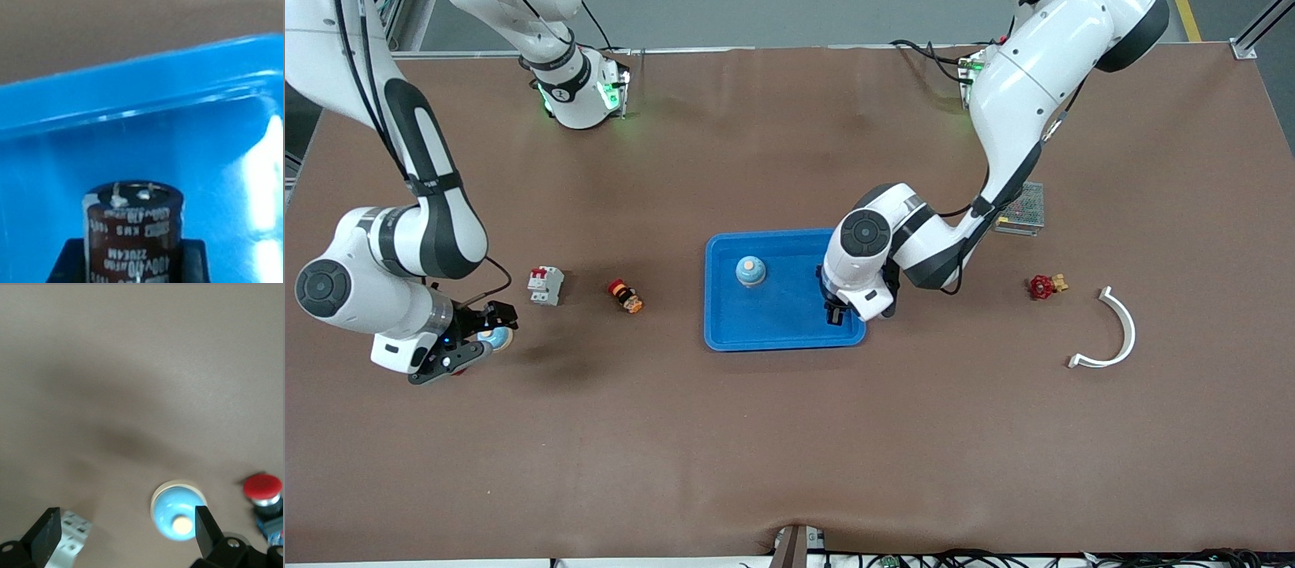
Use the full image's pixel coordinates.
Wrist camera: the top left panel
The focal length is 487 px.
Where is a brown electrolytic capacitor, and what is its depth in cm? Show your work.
Pixel: (133, 272)
Endpoints: (87, 271), (179, 271)
Size in pixels = 179 - 87 = 92 px
Actual size ≈ 2.7 cm
Depth = focal length · actual size / size in pixels = 487 · 2.7 / 92 = 14.3 cm
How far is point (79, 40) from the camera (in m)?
0.183
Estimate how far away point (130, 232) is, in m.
0.135
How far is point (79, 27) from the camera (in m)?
0.182
